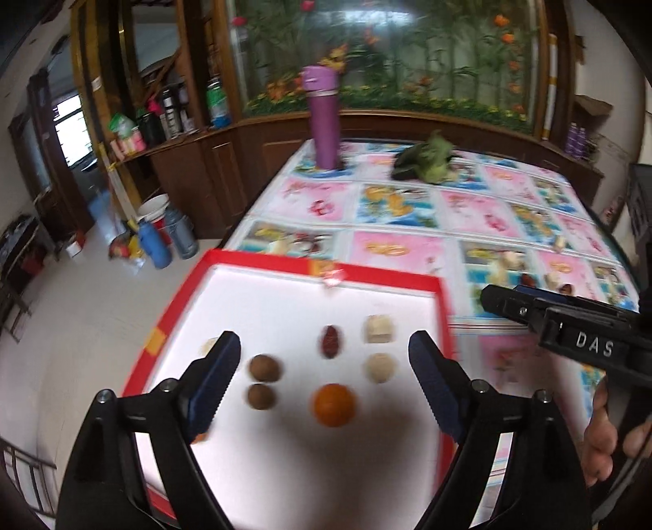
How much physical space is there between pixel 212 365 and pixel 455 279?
0.867 ft

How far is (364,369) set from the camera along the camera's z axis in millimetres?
193

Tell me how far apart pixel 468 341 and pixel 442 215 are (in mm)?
213

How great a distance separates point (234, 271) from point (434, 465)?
0.908 feet

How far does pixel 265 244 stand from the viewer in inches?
12.59

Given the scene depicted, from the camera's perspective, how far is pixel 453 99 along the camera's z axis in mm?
973

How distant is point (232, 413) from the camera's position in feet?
0.544

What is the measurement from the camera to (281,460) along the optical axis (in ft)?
0.462

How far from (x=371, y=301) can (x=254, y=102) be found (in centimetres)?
138.2

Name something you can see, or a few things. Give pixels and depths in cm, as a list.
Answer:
- red-rimmed tray (180,305): 22.4 cm
- dark red date (331,347): 19.6 cm
- purple flask (323,122): 42.5 cm
- leafy green vegetable (428,161): 38.7 cm

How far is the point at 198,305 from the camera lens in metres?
0.243

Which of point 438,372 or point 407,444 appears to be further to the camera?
point 407,444

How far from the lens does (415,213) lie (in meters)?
0.356

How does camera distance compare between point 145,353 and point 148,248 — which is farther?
point 148,248

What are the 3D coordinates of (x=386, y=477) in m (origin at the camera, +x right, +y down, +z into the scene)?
(0.045, 0.148, 0.128)

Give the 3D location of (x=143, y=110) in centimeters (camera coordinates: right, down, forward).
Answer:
(-132.3, -116.2, 120.3)

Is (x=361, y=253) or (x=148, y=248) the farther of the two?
(x=148, y=248)

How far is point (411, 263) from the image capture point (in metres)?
0.283
